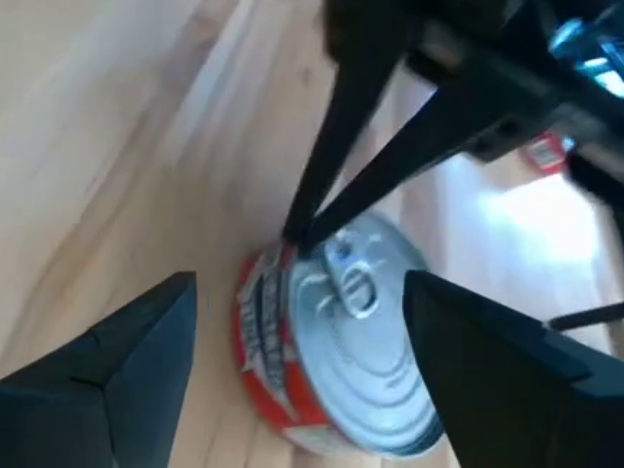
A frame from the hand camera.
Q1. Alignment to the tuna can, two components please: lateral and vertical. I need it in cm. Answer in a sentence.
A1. The planar move that aligns the end effector with the tuna can is 1.0 centimeters to the right and 4.1 centimeters down.

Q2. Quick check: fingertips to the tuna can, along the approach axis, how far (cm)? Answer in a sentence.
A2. The remaining forward travel before the fingers are even with the tuna can is 1.5 centimeters.

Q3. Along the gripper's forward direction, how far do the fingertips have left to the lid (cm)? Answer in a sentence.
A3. To be level with the lid, the gripper must still advance 4.2 centimeters.

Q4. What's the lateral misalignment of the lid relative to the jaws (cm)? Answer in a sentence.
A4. The left/right gap between the gripper fingers and the lid measures 1.7 centimeters to the right.

